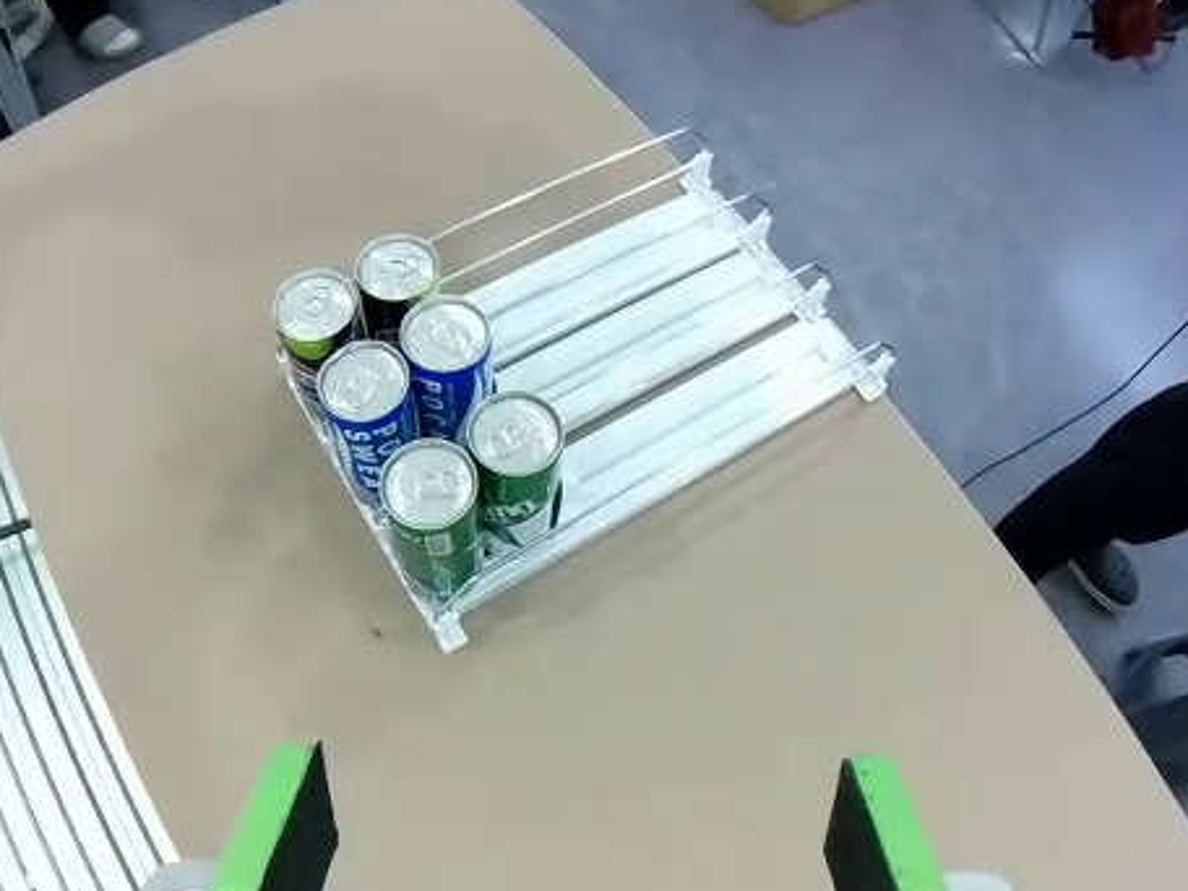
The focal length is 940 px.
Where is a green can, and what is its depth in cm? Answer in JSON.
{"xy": [511, 433], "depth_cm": 50.0}
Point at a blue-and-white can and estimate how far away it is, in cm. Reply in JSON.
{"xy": [444, 332], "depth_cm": 52.2}
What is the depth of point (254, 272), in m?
0.703
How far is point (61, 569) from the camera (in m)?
0.603
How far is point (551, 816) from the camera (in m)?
0.560
